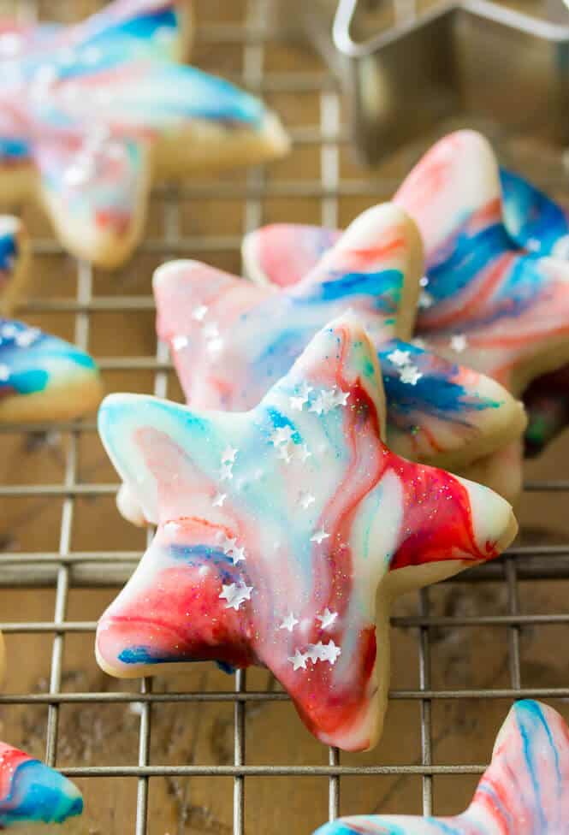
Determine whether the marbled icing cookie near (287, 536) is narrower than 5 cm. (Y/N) N
